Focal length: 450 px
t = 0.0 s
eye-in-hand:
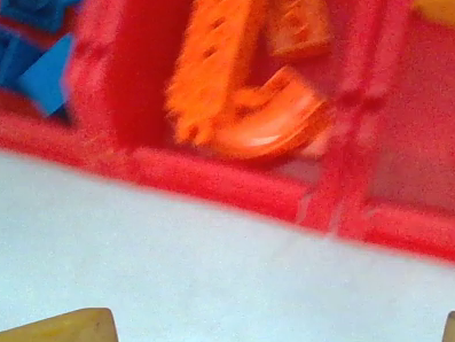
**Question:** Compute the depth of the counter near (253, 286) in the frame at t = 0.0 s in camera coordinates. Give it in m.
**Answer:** about 0.25 metres

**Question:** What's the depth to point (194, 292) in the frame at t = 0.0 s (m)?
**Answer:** about 0.26 metres

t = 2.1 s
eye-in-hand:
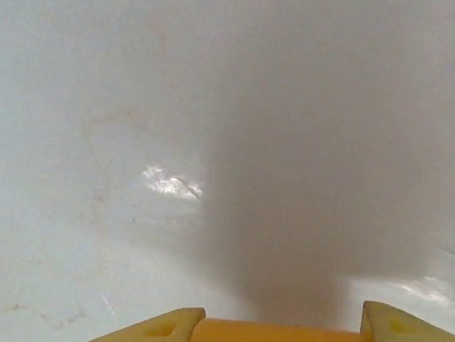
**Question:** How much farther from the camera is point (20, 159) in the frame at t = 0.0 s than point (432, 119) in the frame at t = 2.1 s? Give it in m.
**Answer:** 0.22 metres

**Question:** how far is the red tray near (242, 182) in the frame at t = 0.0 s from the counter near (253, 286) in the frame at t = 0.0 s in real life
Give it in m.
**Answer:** about 0.07 metres

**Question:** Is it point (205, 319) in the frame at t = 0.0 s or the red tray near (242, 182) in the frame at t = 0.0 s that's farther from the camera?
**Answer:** point (205, 319) in the frame at t = 0.0 s

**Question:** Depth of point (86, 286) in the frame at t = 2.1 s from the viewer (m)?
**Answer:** about 0.12 metres

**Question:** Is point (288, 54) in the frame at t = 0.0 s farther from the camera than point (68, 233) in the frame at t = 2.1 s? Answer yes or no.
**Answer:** yes

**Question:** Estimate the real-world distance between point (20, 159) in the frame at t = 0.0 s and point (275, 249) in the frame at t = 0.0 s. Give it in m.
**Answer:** about 0.18 metres

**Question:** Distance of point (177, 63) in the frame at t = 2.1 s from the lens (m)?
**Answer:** about 0.10 metres

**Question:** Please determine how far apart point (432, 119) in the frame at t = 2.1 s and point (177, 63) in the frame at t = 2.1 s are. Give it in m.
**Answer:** about 0.05 metres

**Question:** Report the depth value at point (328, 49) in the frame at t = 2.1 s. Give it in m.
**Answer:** about 0.09 metres

